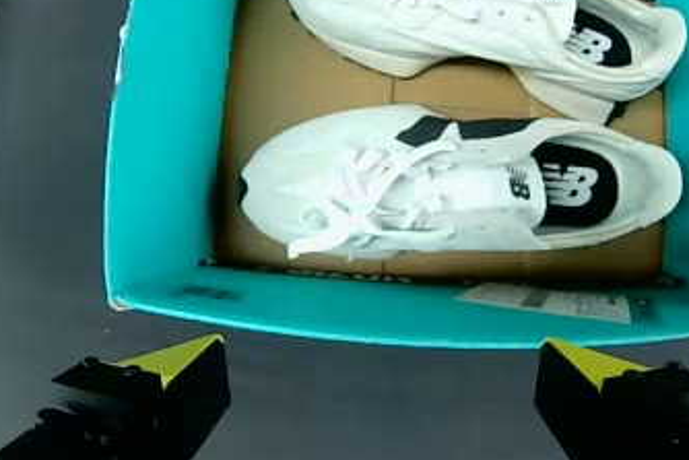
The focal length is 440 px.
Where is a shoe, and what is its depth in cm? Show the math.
Location: (370, 180)
Edges: (462, 122), (462, 250)
Size in pixels = 250 − 122 = 128 px
True size ≈ 8.0 cm
Depth = focal length × true size ÷ size in pixels = 440 × 8.0 ÷ 128 = 27.5 cm
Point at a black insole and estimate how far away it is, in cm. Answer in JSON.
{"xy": [580, 180], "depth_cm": 27.3}
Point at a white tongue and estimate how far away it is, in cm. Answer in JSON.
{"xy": [512, 188], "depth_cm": 25.7}
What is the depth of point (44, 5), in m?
0.343
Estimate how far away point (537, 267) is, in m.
0.333
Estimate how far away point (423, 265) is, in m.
0.331
